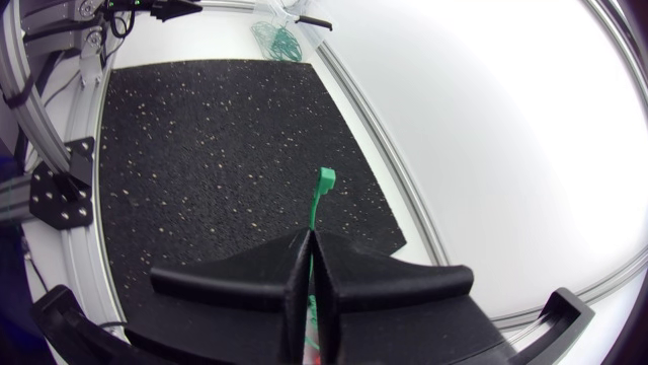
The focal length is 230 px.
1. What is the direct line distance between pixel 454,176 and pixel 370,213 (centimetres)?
24.7 cm or so.
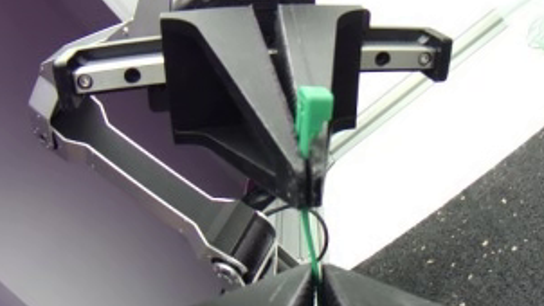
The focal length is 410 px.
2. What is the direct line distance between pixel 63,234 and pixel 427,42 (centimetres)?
169.7 cm or so.
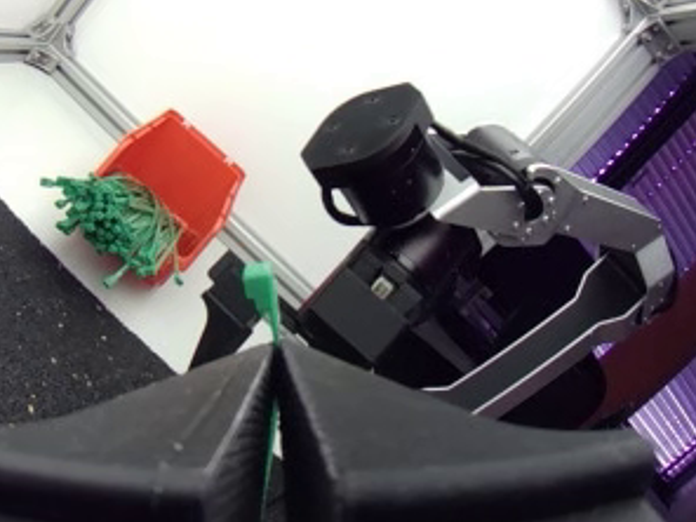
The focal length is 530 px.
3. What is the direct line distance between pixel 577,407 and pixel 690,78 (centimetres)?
195.0 cm or so.
